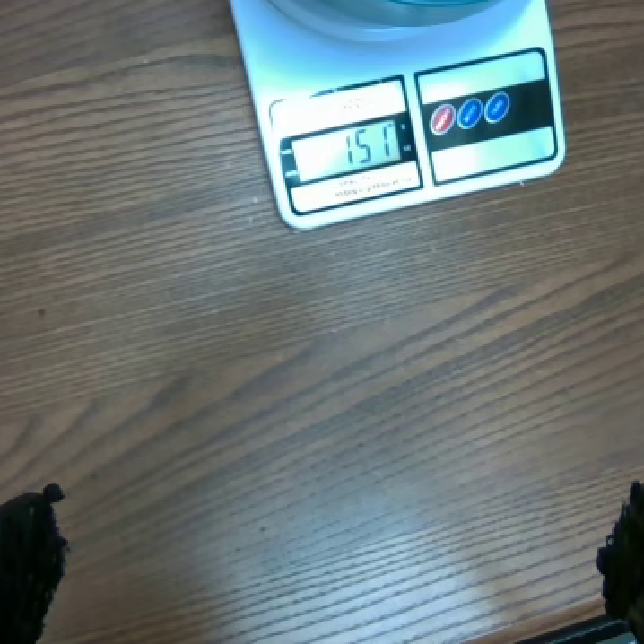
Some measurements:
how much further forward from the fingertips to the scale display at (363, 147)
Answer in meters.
roughly 0.230 m

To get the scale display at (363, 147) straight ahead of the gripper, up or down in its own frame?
up

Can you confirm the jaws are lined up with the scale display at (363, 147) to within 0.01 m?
no

